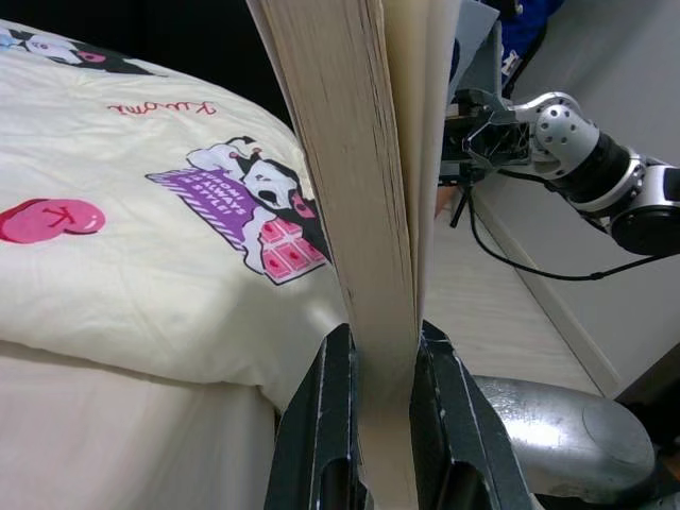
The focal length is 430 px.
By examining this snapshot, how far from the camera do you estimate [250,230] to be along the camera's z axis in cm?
39.9

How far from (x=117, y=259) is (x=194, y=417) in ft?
0.42

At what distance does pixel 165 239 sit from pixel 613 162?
37.5cm

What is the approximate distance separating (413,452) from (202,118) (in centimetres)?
53.9

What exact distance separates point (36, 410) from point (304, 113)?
29.2 centimetres

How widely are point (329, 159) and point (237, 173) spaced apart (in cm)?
41.1

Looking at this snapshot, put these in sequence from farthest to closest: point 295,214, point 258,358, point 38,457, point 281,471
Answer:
1. point 295,214
2. point 258,358
3. point 38,457
4. point 281,471

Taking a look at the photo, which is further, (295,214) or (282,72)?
(295,214)

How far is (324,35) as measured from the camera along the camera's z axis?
64mm

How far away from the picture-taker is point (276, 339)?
1.105 feet

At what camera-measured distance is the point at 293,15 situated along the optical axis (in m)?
0.06

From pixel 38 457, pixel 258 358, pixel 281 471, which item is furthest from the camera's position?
pixel 258 358

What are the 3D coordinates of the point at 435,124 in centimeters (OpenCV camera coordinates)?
(1.5, -2.1, 7.1)

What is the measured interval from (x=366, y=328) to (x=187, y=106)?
562 millimetres

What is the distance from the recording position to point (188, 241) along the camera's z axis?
35.7 centimetres

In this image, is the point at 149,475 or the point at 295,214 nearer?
the point at 149,475

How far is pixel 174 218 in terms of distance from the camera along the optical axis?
373 mm

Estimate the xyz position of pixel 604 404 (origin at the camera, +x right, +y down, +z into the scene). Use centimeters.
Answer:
(24.1, 14.0, 39.5)

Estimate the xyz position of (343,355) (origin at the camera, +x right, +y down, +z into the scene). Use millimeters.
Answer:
(0, 20, 85)

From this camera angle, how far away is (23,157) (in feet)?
1.29

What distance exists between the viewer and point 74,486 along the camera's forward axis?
0.24 m

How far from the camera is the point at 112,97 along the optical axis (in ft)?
1.80

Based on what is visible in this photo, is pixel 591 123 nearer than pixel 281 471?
No
